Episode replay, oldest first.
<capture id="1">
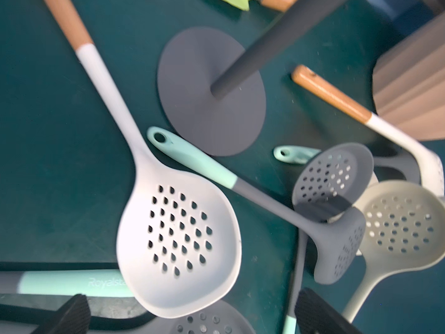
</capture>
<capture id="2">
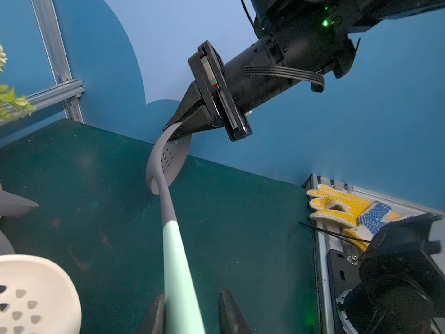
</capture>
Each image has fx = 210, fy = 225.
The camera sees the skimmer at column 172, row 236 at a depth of 10.9 cm.
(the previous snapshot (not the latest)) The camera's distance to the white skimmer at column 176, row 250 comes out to 18.0 cm.
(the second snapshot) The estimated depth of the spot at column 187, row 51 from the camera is 46.1 cm.
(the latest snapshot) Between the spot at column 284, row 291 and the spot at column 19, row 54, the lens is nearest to the spot at column 284, row 291.
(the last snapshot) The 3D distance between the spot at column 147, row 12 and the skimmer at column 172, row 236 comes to 49.4 cm.
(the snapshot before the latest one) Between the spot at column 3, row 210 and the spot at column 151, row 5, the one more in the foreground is the spot at column 3, row 210.
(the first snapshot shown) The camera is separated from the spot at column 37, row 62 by 15.7 cm.
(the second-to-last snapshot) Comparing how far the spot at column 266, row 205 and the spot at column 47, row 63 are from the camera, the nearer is the spot at column 47, row 63.
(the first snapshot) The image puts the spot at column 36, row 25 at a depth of 16.0 cm.
